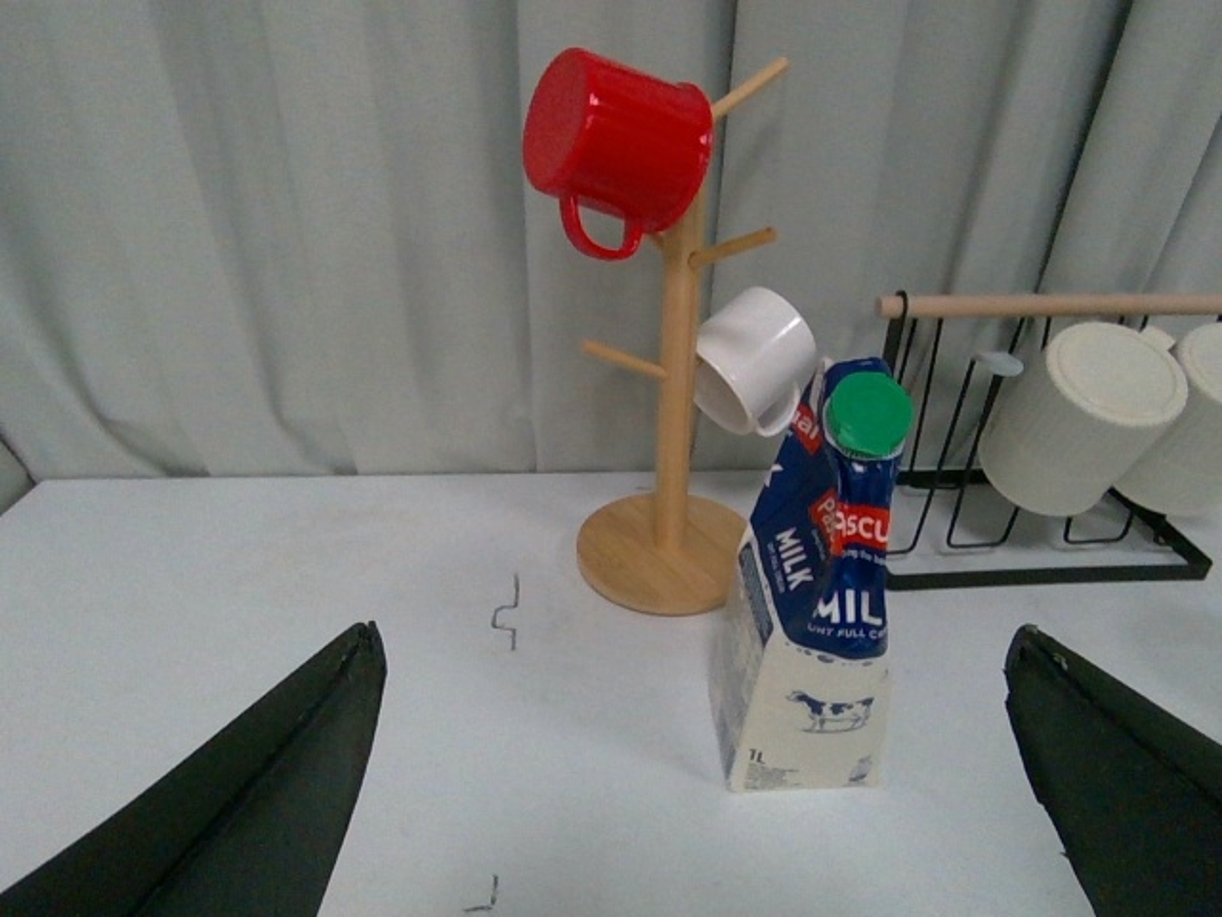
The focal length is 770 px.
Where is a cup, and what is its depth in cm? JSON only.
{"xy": [617, 138], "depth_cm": 33.3}
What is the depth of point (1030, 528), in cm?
54.0
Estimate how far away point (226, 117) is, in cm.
44.9
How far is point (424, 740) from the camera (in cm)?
39.6
